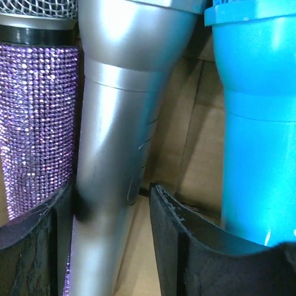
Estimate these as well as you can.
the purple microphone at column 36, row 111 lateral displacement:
left: 1.3 inches
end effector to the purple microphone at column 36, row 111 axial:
0.4 inches
